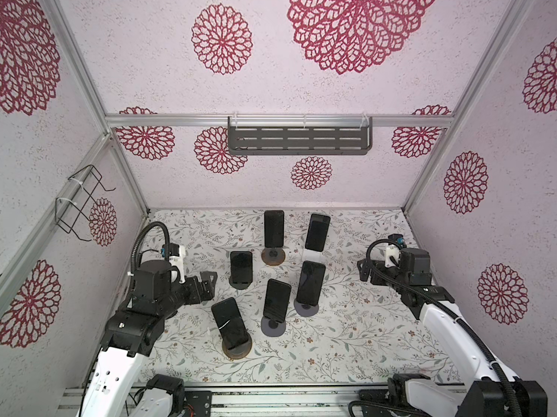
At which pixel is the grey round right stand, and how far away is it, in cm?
(304, 309), 93.7 cm
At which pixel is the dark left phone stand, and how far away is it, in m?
(239, 282), 0.962 m
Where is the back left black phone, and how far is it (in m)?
(274, 225), 0.994 m
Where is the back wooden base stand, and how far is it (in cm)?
(271, 256), 107.4 cm
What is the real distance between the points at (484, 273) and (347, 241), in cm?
44.8
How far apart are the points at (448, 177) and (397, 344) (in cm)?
63.8
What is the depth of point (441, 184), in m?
1.056
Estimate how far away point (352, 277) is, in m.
1.022
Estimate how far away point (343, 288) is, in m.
0.991
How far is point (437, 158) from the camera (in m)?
1.053
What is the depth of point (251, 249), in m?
1.107
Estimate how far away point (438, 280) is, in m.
1.063
